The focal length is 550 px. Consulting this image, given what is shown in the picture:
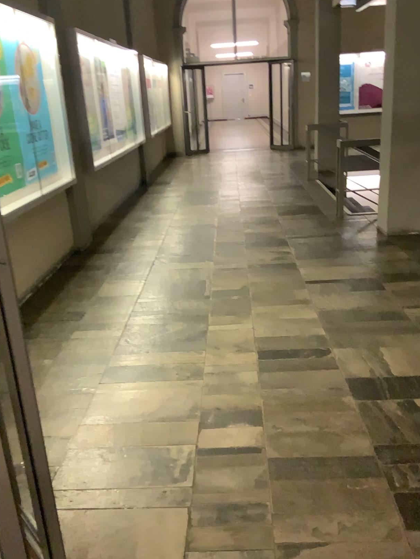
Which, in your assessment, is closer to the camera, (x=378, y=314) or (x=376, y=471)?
(x=376, y=471)

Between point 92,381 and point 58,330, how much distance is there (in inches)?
34.8

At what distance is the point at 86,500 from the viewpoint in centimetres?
213

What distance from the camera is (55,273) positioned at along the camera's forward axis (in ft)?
16.4

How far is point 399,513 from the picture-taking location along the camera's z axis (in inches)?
77.7

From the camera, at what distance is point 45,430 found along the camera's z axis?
2625mm

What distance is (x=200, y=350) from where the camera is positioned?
11.0ft

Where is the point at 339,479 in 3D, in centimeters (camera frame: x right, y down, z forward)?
(51, 79, 215)

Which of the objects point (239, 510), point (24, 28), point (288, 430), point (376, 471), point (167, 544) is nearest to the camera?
point (167, 544)

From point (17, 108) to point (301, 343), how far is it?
112 inches

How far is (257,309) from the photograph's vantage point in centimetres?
390

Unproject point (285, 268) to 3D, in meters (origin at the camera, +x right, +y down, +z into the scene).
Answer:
(0.65, -0.10, 4.72)

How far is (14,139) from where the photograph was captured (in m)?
4.29

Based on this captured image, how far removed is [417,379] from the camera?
287 cm

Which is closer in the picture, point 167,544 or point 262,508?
point 167,544

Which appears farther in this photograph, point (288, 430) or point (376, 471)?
point (288, 430)

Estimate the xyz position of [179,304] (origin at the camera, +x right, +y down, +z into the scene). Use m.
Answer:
(-0.22, 0.19, 4.09)

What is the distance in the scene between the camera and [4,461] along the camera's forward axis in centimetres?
148

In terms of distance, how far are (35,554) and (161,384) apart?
1332 mm

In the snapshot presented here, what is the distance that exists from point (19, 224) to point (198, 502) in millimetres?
2909

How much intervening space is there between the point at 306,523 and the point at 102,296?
9.25 feet

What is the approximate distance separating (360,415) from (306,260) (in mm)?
2438

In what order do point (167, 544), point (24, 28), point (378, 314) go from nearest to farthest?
point (167, 544) → point (378, 314) → point (24, 28)
